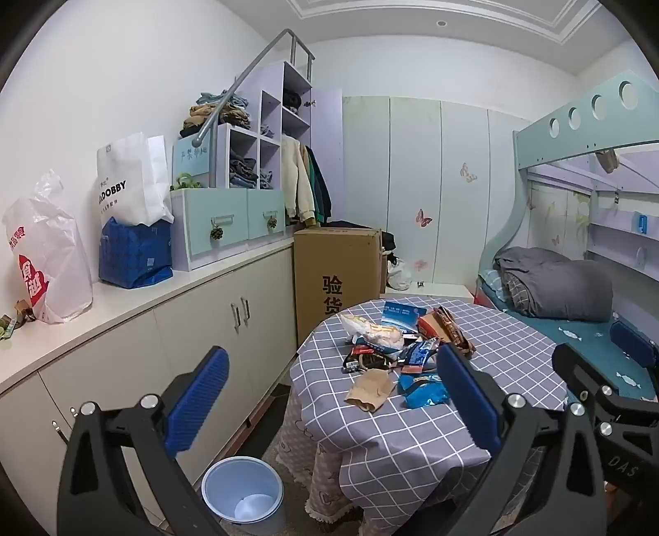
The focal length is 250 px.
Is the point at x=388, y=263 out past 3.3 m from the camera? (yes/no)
No
